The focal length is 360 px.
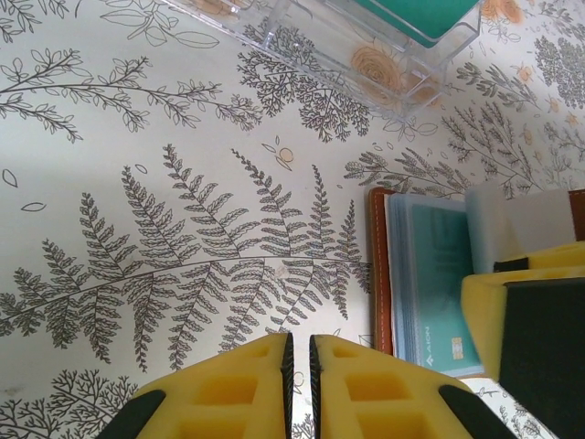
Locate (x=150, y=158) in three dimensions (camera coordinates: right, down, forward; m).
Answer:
(-0.060, -0.025, 0.146)

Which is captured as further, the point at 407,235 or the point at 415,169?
the point at 415,169

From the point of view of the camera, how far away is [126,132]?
0.470 feet

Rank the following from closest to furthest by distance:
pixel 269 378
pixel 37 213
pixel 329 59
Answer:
pixel 269 378
pixel 37 213
pixel 329 59

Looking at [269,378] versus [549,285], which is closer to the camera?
[269,378]

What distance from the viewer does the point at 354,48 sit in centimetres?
21.6

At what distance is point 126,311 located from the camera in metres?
0.131

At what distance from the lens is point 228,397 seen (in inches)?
2.88

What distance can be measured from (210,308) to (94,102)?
3.71 inches

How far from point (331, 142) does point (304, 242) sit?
5.9cm

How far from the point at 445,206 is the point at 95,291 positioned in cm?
18.0

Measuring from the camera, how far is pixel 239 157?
0.165 meters

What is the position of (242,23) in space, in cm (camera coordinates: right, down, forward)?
(-2.7, -10.0, 18.1)

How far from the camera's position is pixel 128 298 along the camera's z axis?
13.2cm

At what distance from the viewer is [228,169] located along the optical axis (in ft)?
0.529

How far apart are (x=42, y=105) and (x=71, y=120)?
10mm

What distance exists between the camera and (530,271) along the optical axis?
0.126 metres
